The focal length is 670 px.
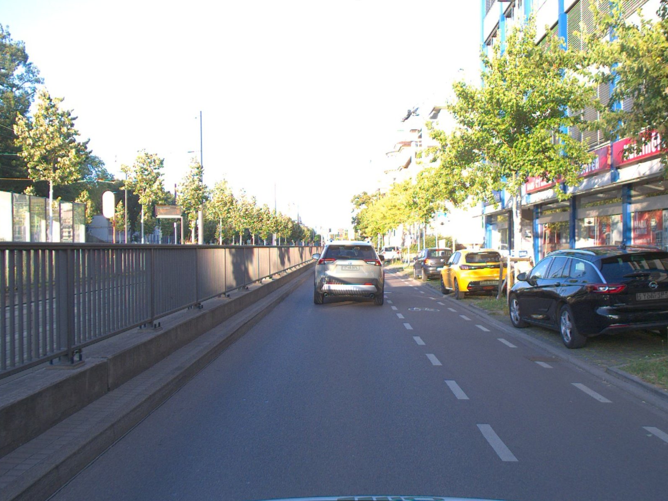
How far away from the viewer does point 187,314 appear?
33.5 feet

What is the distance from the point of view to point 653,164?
59.4 ft

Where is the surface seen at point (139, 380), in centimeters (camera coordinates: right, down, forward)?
(-195, 125, 684)

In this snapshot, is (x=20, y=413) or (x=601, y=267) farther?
(x=601, y=267)

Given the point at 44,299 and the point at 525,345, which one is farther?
the point at 525,345

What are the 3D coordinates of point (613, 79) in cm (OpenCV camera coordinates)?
(336, -196, 801)

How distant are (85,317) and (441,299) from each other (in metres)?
15.3

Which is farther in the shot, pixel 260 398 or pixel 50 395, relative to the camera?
pixel 260 398

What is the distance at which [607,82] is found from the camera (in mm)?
7984

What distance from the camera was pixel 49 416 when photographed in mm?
4930

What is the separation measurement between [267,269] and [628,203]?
36.6ft

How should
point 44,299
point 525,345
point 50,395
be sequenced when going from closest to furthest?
point 50,395
point 44,299
point 525,345

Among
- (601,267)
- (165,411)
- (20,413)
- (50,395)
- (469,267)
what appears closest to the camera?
(20,413)

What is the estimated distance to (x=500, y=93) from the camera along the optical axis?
619 inches

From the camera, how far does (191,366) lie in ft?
25.4

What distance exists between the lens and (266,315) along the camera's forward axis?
14.6 metres

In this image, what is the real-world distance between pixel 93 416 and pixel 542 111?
13.2m

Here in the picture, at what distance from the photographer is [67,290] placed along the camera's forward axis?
576 centimetres

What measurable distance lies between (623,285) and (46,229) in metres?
20.7

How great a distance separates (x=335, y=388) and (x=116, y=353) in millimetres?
2316

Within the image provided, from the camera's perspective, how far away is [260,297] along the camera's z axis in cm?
1691

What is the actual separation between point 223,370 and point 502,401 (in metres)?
3.42

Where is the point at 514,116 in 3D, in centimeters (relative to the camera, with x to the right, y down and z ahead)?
(419, -296, 1548)
